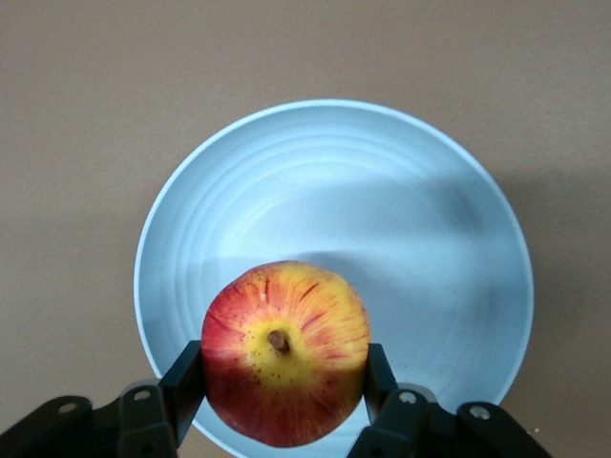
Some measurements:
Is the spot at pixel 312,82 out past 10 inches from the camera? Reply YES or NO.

NO.

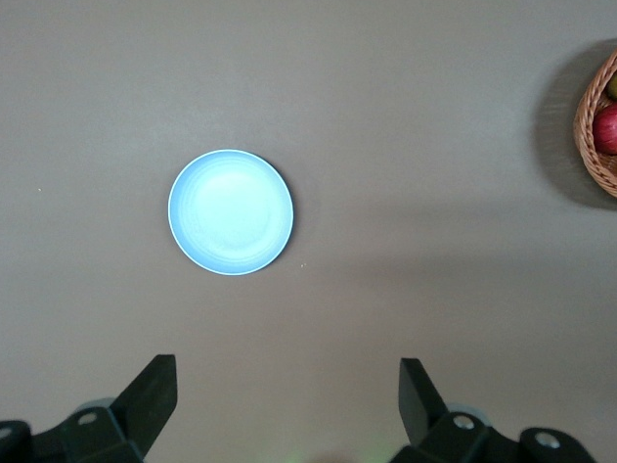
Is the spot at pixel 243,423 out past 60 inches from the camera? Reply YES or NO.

NO.

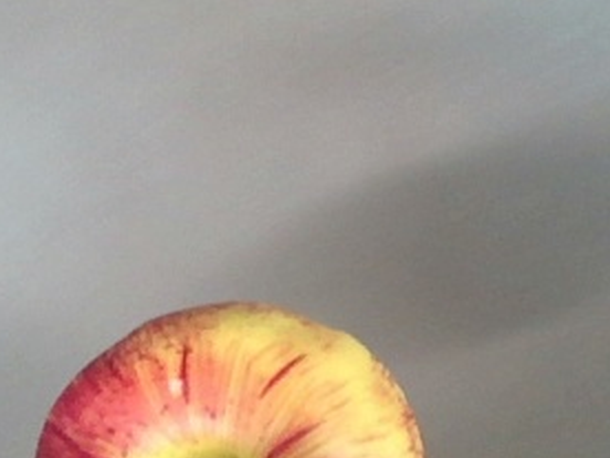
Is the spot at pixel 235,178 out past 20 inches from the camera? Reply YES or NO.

NO.

